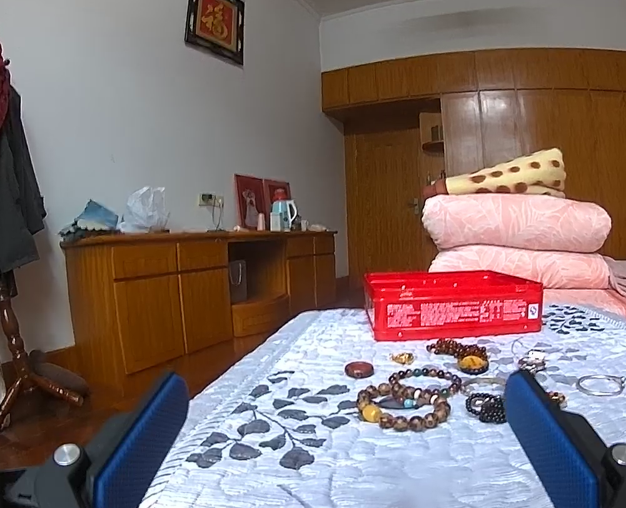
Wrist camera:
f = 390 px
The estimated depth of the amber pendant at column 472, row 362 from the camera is 35.9 cm.
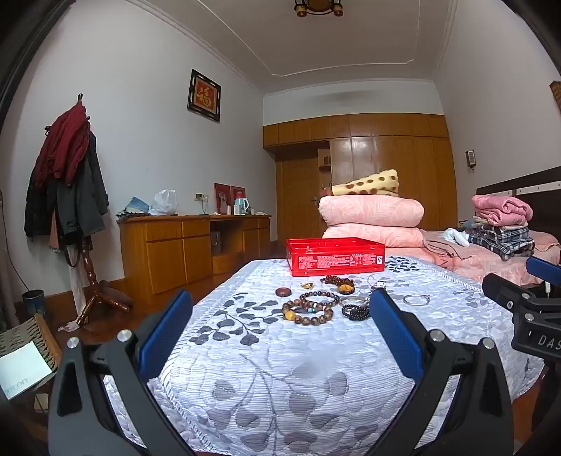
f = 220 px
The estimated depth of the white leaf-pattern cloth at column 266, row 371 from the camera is 16.8 cm.
